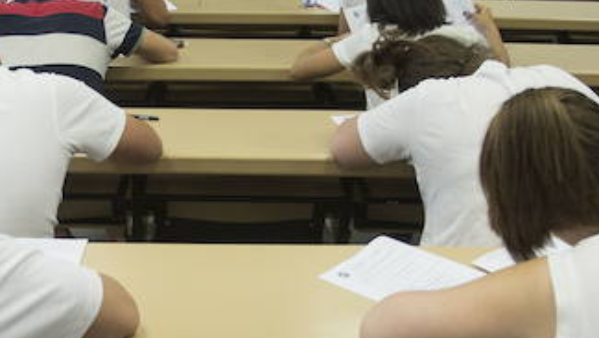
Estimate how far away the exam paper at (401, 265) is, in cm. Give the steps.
Endpoints: (321, 277), (481, 272)
Actual span ≈ 29.1 cm
Span in pixels = √((481 − 321)² + (277 − 272)²) = 160 px
Focal length ≈ 870 px
Depth = focal length × actual span ÷ span in pixels = 870 × 29.1 ÷ 160 = 158.2 cm
